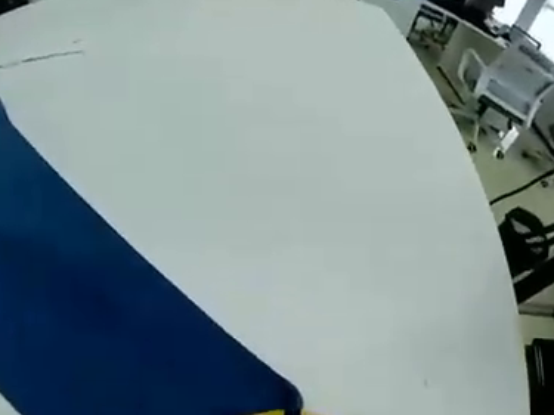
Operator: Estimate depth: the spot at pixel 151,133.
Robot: Somewhere near 20.3 centimetres.
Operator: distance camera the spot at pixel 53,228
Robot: It's about 14.3 centimetres away.
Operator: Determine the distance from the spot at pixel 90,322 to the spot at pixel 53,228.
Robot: Straight line: 6.5 centimetres.
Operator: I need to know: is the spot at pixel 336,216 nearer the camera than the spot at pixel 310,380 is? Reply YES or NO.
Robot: NO.
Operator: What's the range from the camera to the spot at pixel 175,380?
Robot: Roughly 10.7 centimetres.
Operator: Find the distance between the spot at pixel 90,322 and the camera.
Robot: Estimated at 11.5 centimetres.
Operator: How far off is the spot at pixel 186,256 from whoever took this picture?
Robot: 14.7 centimetres, roughly.
